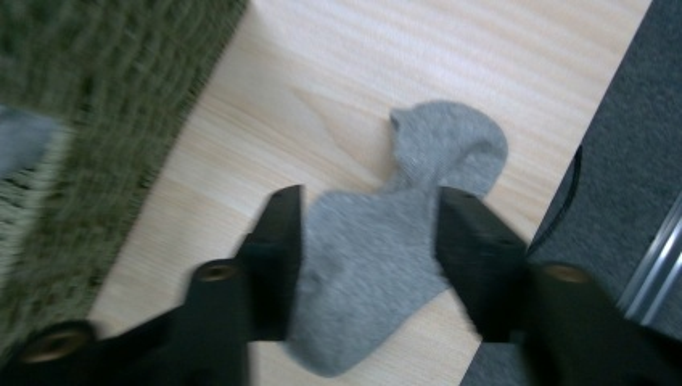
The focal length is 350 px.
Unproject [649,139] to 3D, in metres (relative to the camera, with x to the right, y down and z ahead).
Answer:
(0.714, -0.124, 0.803)

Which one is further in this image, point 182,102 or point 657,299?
point 657,299

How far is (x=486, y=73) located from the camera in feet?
0.583

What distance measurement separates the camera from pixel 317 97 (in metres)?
0.180

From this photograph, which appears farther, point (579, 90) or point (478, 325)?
point (579, 90)

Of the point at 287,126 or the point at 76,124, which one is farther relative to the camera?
the point at 287,126

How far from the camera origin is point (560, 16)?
0.579 feet

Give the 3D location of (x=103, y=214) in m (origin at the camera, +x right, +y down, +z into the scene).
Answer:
(-0.104, 0.010, 0.152)

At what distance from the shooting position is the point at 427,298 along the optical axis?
17.1 centimetres

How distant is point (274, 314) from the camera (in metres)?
0.076

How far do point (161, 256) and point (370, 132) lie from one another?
12.8cm

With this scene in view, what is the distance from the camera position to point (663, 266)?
0.810m

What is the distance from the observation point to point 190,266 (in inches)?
7.26

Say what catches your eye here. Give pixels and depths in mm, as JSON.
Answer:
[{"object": "woven basket", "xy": [89, 103], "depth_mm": 114}, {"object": "grey sock", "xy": [386, 242], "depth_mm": 162}]

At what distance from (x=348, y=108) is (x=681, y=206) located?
3.289 feet

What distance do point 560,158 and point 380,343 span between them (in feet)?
0.432

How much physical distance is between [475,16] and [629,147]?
0.870m

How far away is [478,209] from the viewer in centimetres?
8.6
